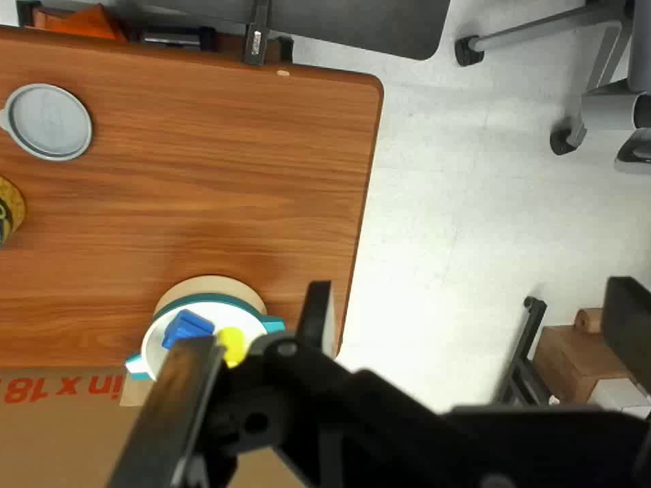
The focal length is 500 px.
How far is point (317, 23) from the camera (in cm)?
44.8
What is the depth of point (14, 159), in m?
0.43
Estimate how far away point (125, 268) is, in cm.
49.6
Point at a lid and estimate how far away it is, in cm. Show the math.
Location: (45, 119)
Edges: (27, 152), (68, 93)
Size in the image = sqrt((68 - 27)^2 + (152 - 93)^2) = 72 px
True size: about 6.3 cm
Depth = focal length * true size / size in the image = 500 * 6.3 / 72 = 43.8 cm
